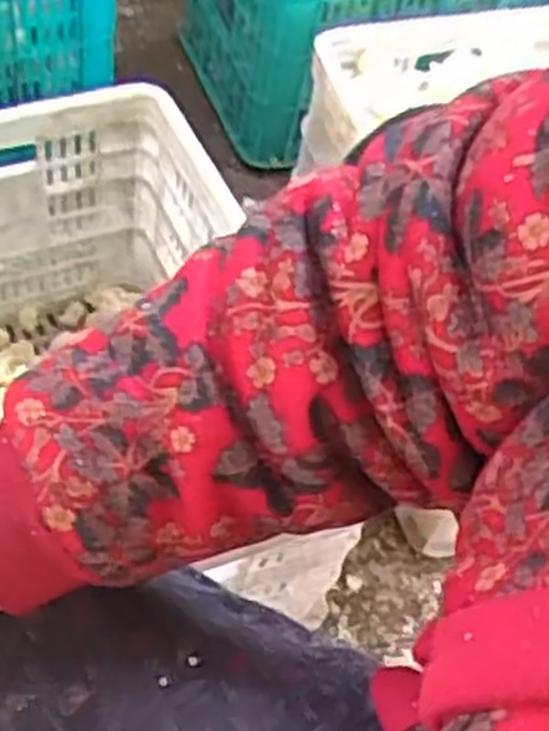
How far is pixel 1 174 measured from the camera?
973mm

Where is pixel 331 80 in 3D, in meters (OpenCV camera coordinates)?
(0.055, -0.298, 1.114)

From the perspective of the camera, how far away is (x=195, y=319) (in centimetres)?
34.2

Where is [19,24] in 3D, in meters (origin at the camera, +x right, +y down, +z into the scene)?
(-0.295, -0.384, 1.148)

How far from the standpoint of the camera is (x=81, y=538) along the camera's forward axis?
33.8cm

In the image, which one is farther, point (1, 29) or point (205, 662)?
point (1, 29)

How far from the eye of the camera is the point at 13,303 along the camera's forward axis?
1.104m

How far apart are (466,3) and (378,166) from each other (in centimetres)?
107.3

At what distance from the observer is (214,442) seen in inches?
13.14

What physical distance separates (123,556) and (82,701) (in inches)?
2.82

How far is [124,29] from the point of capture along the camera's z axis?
152.6 cm

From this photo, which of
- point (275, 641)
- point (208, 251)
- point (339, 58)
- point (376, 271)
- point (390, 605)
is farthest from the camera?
point (339, 58)

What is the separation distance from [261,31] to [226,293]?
0.980 metres

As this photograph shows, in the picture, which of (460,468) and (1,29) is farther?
(1,29)

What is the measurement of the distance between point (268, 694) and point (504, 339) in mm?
189

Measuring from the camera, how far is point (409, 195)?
0.309 metres

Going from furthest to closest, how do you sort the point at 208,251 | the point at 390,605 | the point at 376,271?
the point at 390,605 → the point at 208,251 → the point at 376,271

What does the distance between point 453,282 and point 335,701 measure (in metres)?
0.198

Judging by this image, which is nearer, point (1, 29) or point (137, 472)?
point (137, 472)

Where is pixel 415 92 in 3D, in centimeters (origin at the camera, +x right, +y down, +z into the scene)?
(15.0, -29.5, 116.9)

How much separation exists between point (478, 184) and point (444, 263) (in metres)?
0.023

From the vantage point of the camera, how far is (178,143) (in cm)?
97.5

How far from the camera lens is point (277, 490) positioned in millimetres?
350
